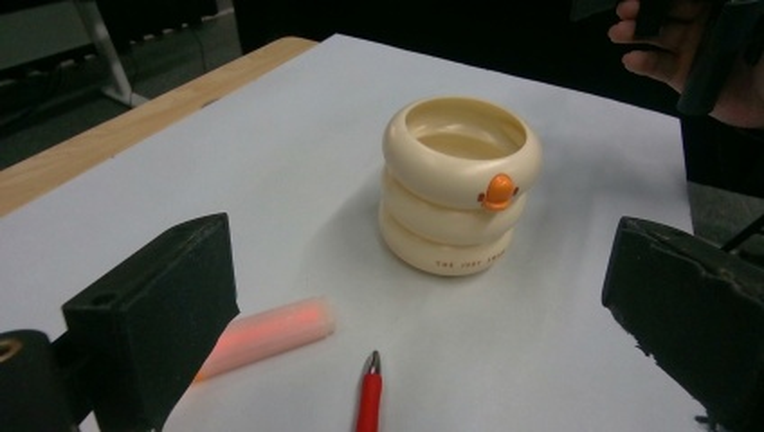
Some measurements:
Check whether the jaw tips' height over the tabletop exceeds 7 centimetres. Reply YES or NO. YES
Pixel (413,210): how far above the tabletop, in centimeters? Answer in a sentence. Its height is 5.8 centimetres.
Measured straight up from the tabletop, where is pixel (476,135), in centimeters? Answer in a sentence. It's 7.6 centimetres up.
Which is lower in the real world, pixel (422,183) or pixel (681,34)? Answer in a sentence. Pixel (422,183) is lower.
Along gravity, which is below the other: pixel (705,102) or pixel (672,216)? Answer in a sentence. Pixel (672,216) is lower.
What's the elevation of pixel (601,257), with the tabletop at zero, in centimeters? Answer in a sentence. It's 0.0 centimetres up.
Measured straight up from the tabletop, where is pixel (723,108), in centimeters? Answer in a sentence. It's 9.3 centimetres up.
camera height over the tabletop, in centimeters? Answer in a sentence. The camera is at 22.7 centimetres.
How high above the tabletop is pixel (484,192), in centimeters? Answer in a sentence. It's 8.6 centimetres up.
